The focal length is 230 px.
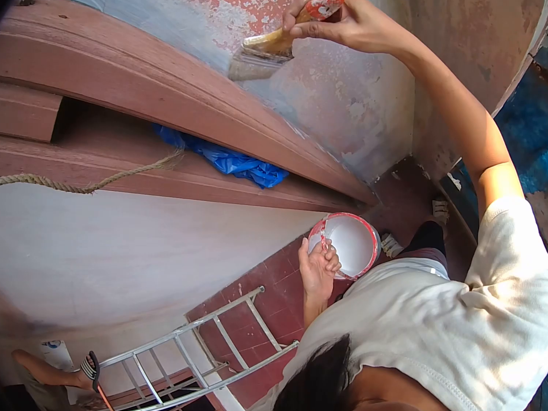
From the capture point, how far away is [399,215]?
124.1cm

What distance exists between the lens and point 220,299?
75.69 inches

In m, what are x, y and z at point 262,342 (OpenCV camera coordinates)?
(-0.117, 1.127, 1.608)

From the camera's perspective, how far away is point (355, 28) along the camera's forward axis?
0.151 meters

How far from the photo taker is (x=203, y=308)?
2.097m

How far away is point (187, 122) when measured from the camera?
18.8 centimetres

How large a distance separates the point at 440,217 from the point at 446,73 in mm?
1158

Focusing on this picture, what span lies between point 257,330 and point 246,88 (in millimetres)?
1783

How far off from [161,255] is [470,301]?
78.1 cm

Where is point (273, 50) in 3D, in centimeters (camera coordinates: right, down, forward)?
(-0.5, -18.9, 22.7)

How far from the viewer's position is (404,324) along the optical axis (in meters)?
0.174

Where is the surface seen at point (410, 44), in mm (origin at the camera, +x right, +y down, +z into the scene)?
(129, -158, 145)

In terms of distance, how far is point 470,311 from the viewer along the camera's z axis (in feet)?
0.393

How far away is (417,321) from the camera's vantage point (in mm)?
165

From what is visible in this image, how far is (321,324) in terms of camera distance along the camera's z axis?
0.911 ft

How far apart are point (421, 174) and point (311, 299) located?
113.9 cm

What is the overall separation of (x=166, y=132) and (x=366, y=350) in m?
0.326
